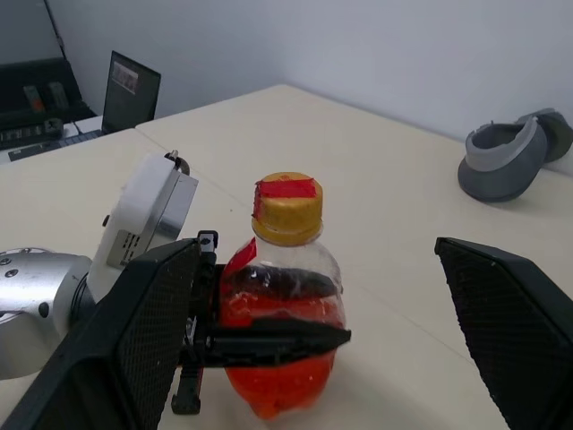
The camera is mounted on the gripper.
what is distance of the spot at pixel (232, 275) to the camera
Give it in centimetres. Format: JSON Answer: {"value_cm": 17.1}
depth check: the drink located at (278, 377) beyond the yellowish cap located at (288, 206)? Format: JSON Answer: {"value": true}
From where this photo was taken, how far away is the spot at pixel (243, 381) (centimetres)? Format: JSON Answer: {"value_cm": 19.3}
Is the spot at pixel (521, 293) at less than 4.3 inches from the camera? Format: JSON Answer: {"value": true}
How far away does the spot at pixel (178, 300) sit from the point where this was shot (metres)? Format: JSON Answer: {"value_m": 0.084}
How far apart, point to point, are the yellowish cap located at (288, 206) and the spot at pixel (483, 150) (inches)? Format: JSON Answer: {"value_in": 15.5}
